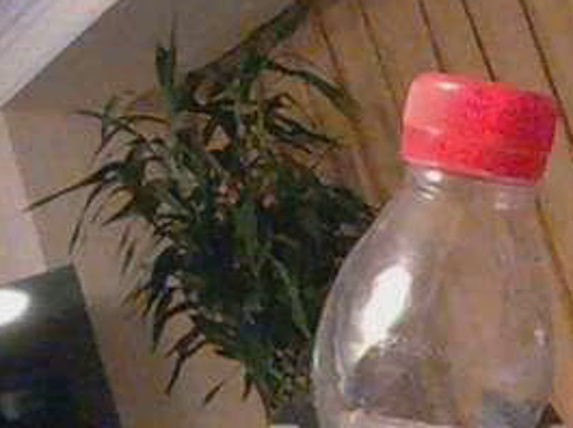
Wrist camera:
- What's the depth to the surface at column 388, row 55 (feet)? Reply in plain English.
- About 9.2 feet.
- Tell me: the surface at column 210, row 236 or the surface at column 368, row 94, which is nearer the camera? Reply in plain English.
- The surface at column 210, row 236 is nearer the lens.
- If you measured straight from the surface at column 24, row 260 to the surface at column 418, row 20 with a ruler, what would you get (feet)? Reply in plain English.
- approx 5.0 feet
- What's the distance from my viewpoint to the surface at column 24, row 260 (feet)? Reply in plain English.
- About 9.7 feet.
- Need depth of the surface at column 290, row 171 from the camera. Answer in feet. Reply in plain English.
- 7.9 feet from the camera.
- For this image, determine the depth of the surface at column 357, row 223. Answer in feet. Reply in plain English.
- Roughly 7.8 feet from the viewpoint.
- Say the depth of the surface at column 418, row 20. Answer in feet. Reply in plain English.
- Estimated at 8.9 feet.
- How distant is the surface at column 357, row 223 from the surface at column 290, row 171 (feet)? Reply in plain English.
- It comes to 0.8 feet.
